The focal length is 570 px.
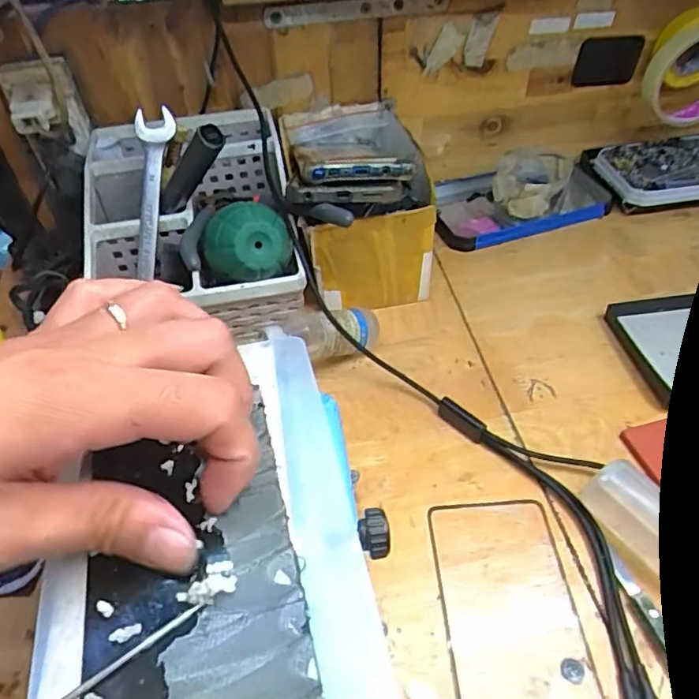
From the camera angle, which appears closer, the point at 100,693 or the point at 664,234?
the point at 100,693

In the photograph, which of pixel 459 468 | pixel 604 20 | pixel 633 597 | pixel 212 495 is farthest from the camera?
pixel 604 20

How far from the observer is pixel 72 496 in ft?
0.60

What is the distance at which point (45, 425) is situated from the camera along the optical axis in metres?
0.17

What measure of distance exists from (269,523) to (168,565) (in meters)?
0.04

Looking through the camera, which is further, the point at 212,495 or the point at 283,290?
the point at 283,290

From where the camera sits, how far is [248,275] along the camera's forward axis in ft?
1.26

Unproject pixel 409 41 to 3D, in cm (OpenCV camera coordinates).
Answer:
(5.0, -25.8, 47.7)

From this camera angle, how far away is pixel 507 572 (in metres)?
0.32

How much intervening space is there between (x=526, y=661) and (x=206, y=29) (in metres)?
0.49

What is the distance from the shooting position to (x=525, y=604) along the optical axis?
0.31m

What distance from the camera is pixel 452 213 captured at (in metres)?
0.56

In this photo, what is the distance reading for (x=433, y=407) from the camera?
0.40 metres

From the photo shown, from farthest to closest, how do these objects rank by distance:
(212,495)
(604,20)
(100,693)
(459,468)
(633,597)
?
(604,20)
(459,468)
(633,597)
(212,495)
(100,693)

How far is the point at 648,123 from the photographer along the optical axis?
0.54m

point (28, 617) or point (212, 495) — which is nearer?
point (212, 495)

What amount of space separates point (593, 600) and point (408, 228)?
0.860 feet

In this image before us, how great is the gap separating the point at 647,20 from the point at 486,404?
349 millimetres

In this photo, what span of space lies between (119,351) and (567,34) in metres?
0.46

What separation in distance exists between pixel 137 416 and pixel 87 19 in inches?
15.95

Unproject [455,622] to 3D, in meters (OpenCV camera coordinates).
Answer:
(0.057, 0.146, 0.306)

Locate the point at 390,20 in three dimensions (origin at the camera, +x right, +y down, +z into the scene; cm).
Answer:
(3.3, -26.7, 46.2)

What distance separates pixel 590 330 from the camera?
0.44m
